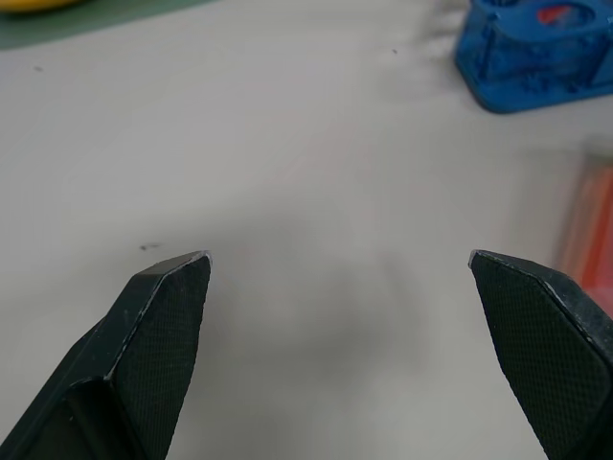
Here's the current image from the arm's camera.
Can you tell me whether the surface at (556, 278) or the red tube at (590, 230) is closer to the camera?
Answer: The surface at (556, 278).
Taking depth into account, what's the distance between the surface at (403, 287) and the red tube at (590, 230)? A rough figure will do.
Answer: 4 inches.
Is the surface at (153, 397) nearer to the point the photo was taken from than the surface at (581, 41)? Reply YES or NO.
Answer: YES.
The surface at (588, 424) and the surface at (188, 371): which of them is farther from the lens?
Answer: The surface at (188, 371).
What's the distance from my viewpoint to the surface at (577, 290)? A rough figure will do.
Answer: 3 inches.
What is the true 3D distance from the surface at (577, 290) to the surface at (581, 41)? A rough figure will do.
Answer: 8 inches.
